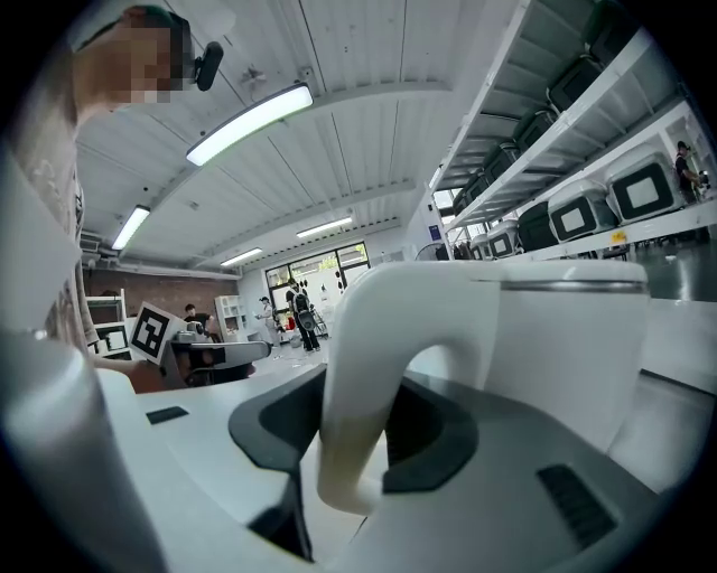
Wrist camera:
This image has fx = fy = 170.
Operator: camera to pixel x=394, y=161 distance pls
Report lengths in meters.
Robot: 2.3 m.
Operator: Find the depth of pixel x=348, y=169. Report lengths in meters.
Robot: It's roughly 2.3 m from the lens.
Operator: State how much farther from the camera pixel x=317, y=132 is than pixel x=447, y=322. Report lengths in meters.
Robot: by 1.5 m
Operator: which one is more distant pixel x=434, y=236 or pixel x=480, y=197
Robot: Pixel x=434, y=236 lies farther out.
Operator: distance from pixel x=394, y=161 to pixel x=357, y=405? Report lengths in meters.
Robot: Straight line: 3.1 m.
